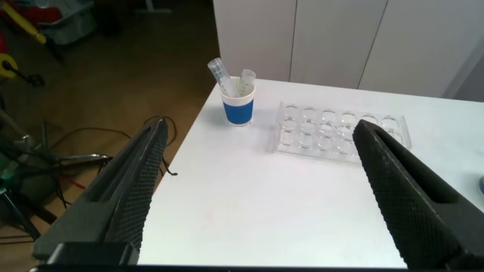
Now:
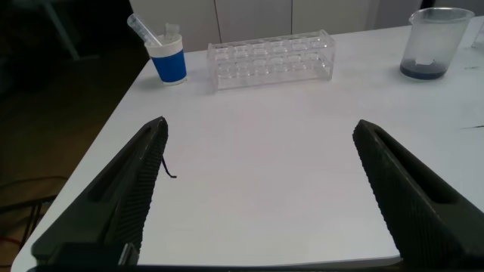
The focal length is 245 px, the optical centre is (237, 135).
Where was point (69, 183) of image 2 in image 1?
hidden
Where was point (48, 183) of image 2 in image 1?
[113, 136]
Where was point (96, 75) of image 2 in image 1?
[165, 32]
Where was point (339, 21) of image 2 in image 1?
[436, 46]
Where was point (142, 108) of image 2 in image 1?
[205, 149]
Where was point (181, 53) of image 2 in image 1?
[251, 102]
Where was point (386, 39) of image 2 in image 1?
[480, 124]
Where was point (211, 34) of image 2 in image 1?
[285, 29]
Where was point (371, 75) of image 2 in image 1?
[443, 179]
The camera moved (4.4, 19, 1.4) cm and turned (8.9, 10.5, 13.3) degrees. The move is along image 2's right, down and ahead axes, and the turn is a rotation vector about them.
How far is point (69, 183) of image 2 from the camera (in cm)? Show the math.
In image 1: hidden, so can't triangulate
Depth ≈ 34.9 cm
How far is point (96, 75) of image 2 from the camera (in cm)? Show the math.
In image 1: (165, 32)
Lens distortion: small
With the camera's turn undone = (165, 32) rotated by (-8.9, -10.5, -13.3) degrees = (99, 93)
Parallax in y = 93 − 75 = 18 px
Pixels from centre = 93 − 135 = -42 px
Depth = (focal length × move down − pixels from centre × move ahead) ÷ parallax = (245 × 19 − (-42) × 1.4) ÷ 18 = (4655 − (-58.8)) ÷ 18 = 4713.8 ÷ 18 = 261.9 cm
